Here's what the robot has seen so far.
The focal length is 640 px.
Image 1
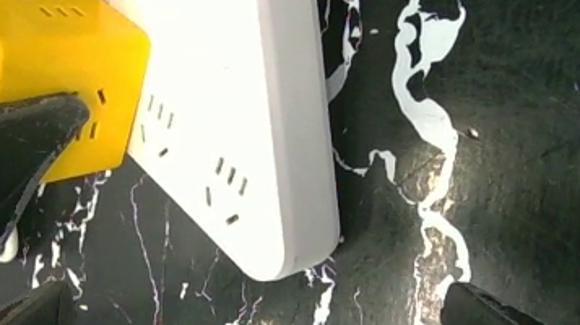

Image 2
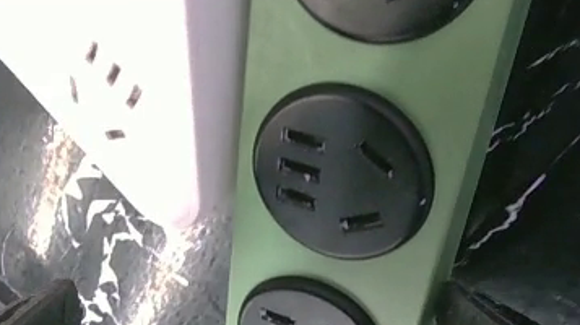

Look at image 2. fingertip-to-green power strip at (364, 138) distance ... 5.0 cm
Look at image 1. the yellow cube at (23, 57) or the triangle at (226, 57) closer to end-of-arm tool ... the triangle
